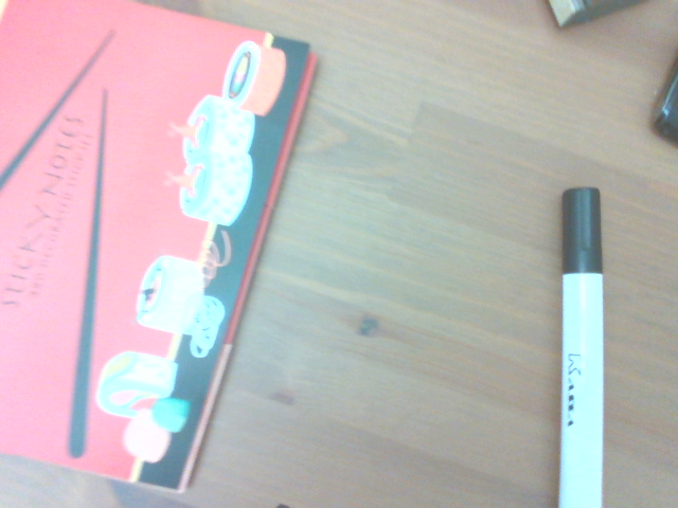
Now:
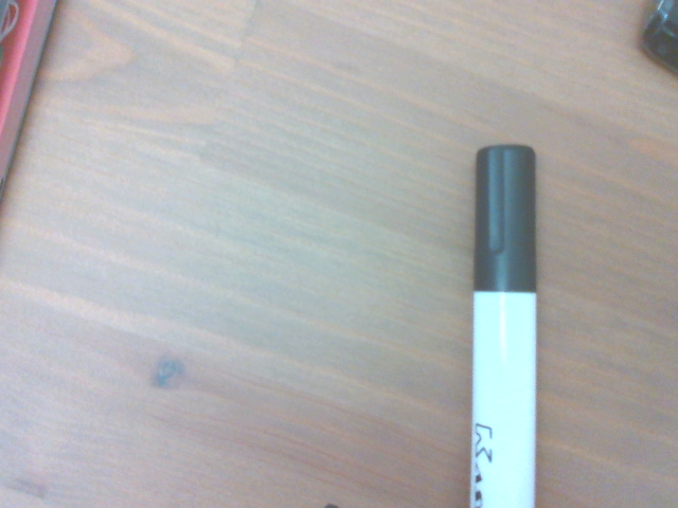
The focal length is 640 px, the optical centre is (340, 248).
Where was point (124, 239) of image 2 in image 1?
[342, 245]
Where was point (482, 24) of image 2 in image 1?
[555, 115]
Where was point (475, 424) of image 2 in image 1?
[567, 355]
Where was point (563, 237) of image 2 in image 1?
[609, 244]
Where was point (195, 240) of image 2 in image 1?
[384, 246]
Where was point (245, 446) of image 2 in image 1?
[417, 371]
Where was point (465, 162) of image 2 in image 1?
[548, 198]
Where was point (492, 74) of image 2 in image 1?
[562, 145]
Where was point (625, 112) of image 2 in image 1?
[645, 167]
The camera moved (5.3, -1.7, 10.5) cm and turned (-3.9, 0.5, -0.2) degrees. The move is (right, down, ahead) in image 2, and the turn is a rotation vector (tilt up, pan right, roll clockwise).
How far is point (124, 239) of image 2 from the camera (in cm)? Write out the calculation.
Same point in image 1: (342, 245)
Lens distortion: small
Without the rotation = (342, 245) rotated by (3.9, -0.5, 0.2) degrees = (336, 201)
Shift in x = 336 - 124 = 212 px
Pixels from centre = 336 - 340 = -4 px
Depth = (focal length × move right - pixels from centre × move ahead) / shift = (640 × 5.3 - (-4) × 10.5) / 212 = (3392 - (-42)) / 212 = 3434 / 212 = 16.2 cm
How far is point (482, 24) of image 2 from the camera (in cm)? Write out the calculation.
Same point in image 1: (555, 115)
Lens distortion: small
Without the rotation = (555, 115) rotated by (3.9, -0.5, 0.2) degrees = (553, 70)
Shift in x = 553 - 482 = 71 px
Pixels from centre = 553 - 340 = 213 px
Depth = (focal length × move right - pixels from centre × move ahead) / shift = (640 × 5.3 - 213 × 10.5) / 71 = (3392 - 2236.5) / 71 = 1155.5 / 71 = 16.3 cm
